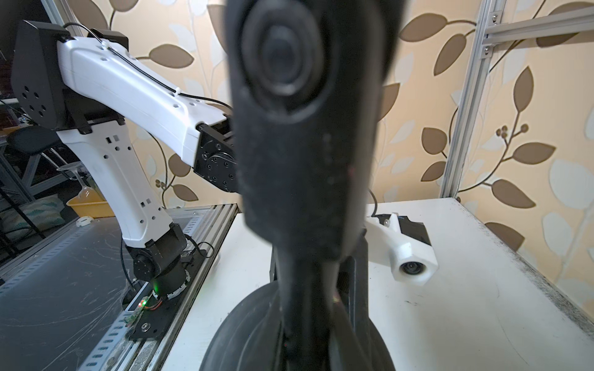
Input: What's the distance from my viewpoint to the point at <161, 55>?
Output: About 22.8 inches
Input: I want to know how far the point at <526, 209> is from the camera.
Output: About 17.4 inches
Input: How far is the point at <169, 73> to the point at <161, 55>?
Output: About 1.7 inches
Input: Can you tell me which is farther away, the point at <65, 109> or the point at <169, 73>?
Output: The point at <169, 73>
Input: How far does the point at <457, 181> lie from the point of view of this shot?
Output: About 25.3 inches
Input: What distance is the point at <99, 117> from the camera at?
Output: About 11.9 inches
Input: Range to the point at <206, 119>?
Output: About 9.7 inches
